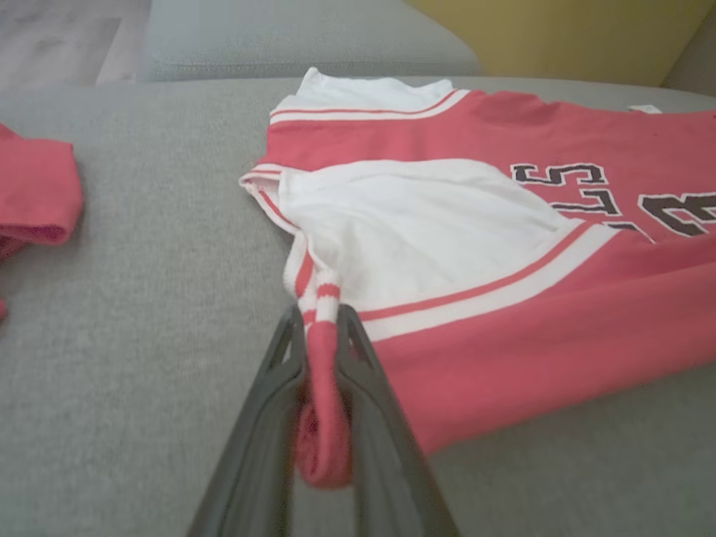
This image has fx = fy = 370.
- depth of the point at (x=667, y=450)
- 15 cm
- I'm checking: the point at (x=146, y=277) further than 9 cm from the camera?
- yes
- What depth would a depth sensor at the camera report for the point at (x=535, y=419)?
- 14 cm
- Quick one: depth of the point at (x=512, y=54)?
- 64 cm
